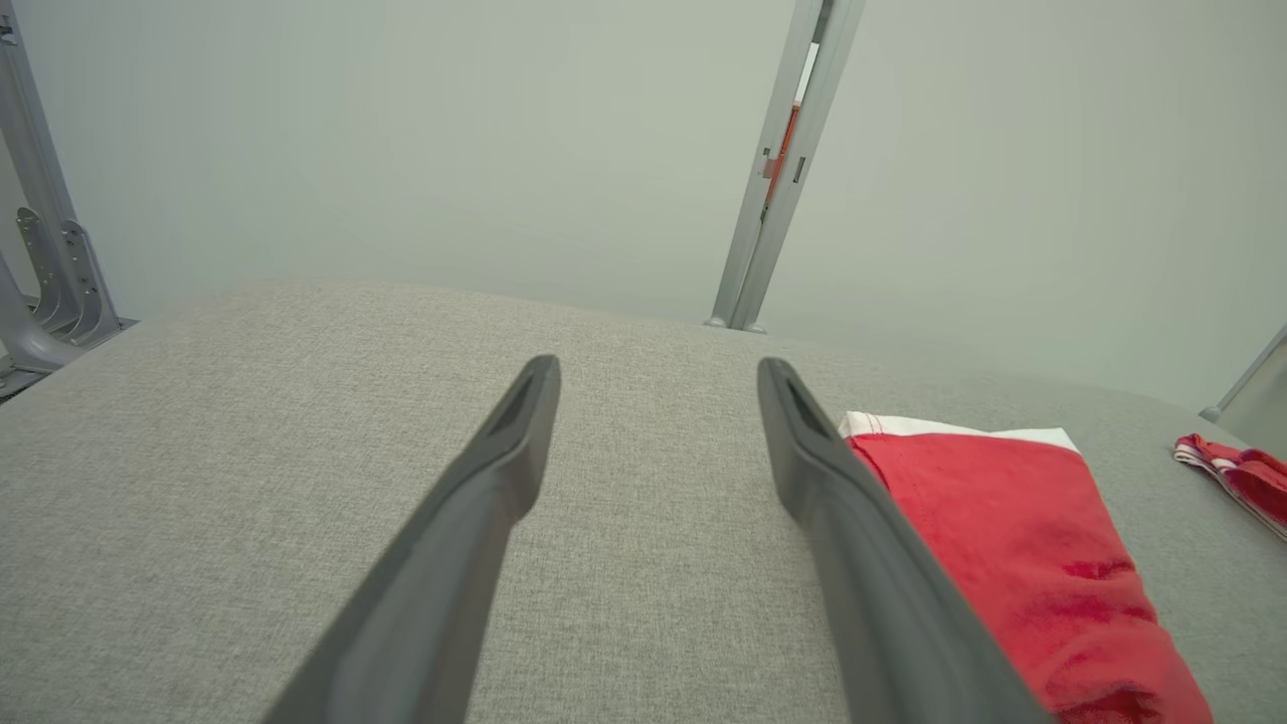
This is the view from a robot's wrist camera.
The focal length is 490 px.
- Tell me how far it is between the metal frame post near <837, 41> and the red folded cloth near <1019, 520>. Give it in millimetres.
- 606 mm.
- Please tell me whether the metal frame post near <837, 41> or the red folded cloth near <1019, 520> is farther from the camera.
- The metal frame post.
